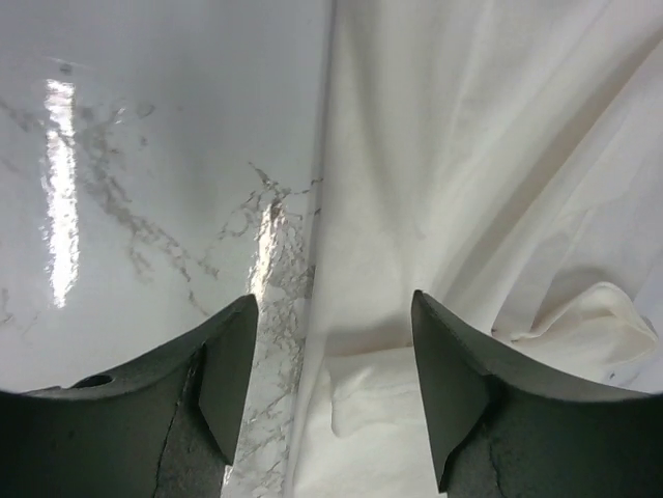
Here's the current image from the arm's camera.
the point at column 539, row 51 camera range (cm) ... 19.3
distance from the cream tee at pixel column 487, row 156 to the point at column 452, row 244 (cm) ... 5.1
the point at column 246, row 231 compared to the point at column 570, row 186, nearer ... point at column 246, row 231
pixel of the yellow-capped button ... not in frame
